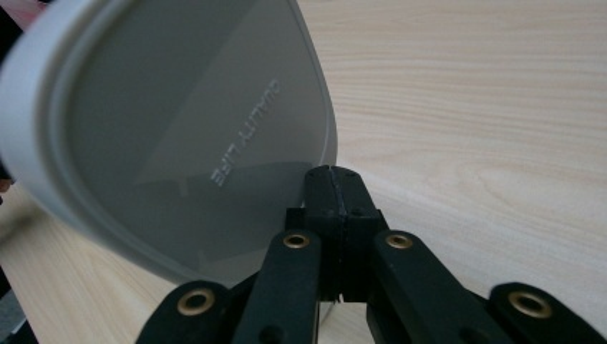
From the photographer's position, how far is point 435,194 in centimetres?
20.3

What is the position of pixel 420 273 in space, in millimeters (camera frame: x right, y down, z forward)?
(23, 20, 61)

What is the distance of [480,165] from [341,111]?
0.410ft

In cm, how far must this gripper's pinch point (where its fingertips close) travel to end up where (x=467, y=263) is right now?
11.1

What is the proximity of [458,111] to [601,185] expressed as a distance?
96mm

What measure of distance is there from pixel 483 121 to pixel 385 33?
160 millimetres

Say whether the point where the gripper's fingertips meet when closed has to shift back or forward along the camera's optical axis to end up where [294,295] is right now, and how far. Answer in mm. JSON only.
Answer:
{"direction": "back", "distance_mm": 57}

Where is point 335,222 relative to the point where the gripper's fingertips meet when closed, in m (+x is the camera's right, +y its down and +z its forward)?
(-0.001, 0.007, -0.033)

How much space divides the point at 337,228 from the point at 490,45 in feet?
0.879

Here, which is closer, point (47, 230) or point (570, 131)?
point (570, 131)

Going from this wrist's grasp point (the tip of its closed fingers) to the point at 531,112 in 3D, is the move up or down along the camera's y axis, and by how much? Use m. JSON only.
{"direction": "up", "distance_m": 0.047}

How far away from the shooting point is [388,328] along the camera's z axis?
6.7 cm

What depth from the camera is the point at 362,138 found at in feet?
0.835

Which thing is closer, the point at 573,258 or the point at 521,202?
the point at 573,258

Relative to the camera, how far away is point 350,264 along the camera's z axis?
8.0 centimetres

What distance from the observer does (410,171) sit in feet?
0.722

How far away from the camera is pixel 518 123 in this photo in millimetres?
211

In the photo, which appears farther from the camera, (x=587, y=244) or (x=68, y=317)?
(x=68, y=317)

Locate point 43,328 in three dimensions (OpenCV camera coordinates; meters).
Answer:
(-0.216, 0.131, 0.258)

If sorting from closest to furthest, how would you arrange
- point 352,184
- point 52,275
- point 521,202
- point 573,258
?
point 352,184 < point 573,258 < point 521,202 < point 52,275

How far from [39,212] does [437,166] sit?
0.441 meters

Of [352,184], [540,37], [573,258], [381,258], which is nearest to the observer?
[381,258]

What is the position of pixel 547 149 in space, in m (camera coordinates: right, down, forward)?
(0.153, -0.014, 0.193)

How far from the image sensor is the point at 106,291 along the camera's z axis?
10.11 inches

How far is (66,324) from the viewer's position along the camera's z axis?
252 mm

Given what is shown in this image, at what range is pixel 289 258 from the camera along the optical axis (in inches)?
2.56

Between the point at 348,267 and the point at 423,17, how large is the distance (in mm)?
325
